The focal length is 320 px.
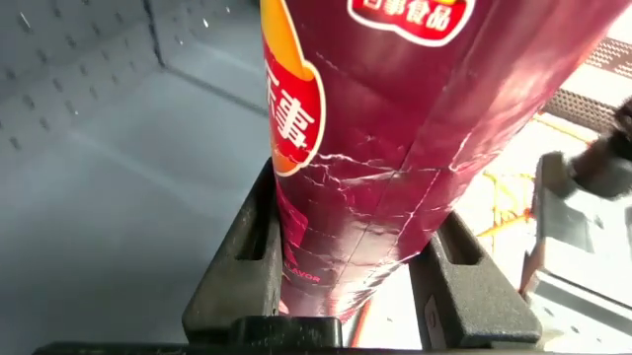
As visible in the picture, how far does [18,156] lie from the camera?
0.248 m

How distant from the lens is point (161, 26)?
0.329 m

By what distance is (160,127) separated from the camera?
0.299 metres

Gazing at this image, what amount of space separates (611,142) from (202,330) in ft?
1.882

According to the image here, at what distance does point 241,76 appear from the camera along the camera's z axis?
36.6 centimetres

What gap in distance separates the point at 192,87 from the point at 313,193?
31.0 cm

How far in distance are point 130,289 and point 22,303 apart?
0.059 m

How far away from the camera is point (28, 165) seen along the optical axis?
249 mm

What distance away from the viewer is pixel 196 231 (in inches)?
9.74

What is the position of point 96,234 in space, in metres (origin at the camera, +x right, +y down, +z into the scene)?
(-0.157, 0.038, 0.230)

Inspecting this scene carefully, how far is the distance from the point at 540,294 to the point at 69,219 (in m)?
0.526

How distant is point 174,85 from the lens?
1.098 feet

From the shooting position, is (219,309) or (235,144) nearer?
(219,309)

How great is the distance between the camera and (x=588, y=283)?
1.338 ft

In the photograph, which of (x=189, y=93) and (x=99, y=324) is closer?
(x=99, y=324)

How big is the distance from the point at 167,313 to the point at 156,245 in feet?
0.166

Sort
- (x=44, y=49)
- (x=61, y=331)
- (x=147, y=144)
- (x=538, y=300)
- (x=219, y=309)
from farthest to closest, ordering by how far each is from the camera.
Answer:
(x=538, y=300) > (x=147, y=144) > (x=44, y=49) > (x=61, y=331) > (x=219, y=309)

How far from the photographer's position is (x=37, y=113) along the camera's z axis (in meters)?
0.248

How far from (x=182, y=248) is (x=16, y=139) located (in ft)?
0.496

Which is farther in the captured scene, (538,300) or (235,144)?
(538,300)

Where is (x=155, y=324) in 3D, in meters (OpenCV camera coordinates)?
(-0.102, 0.091, 0.204)

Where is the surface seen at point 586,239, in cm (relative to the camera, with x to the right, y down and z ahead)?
(37.9, 8.1, 45.1)

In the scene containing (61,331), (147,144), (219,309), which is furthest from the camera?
(147,144)
